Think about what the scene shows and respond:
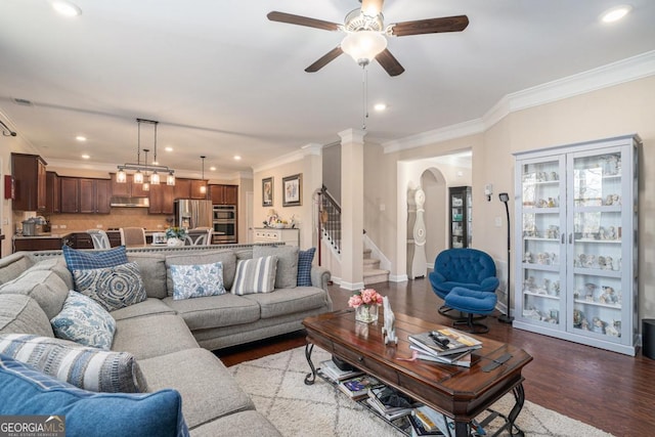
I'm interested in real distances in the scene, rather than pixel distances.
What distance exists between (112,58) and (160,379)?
2.90 m

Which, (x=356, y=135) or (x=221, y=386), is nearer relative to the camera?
(x=221, y=386)

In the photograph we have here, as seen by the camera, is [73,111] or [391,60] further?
[73,111]

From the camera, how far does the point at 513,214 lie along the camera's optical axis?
408 centimetres

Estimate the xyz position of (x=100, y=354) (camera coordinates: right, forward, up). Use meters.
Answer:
(-0.64, 0.89, -0.39)

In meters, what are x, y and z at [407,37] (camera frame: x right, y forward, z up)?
(0.65, 2.56, 1.47)

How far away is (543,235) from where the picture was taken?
143 inches

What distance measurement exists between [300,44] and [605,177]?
323 centimetres

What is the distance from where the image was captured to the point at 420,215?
21.7 ft

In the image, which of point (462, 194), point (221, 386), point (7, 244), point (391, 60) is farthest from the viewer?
point (462, 194)

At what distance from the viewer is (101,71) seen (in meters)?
3.14

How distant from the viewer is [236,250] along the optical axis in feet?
12.4

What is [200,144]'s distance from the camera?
6.25m

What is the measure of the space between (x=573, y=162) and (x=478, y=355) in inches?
103

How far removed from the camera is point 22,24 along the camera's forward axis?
2.39 metres

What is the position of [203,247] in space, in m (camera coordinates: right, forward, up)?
(-1.51, 3.83, -0.35)

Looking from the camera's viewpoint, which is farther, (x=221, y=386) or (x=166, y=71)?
(x=166, y=71)

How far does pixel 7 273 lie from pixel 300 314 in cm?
232

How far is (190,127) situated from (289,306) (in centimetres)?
355

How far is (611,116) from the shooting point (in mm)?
3186

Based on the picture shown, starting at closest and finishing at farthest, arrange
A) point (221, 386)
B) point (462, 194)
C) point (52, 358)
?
point (52, 358)
point (221, 386)
point (462, 194)

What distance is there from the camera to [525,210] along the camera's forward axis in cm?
366

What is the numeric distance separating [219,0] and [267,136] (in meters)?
3.58
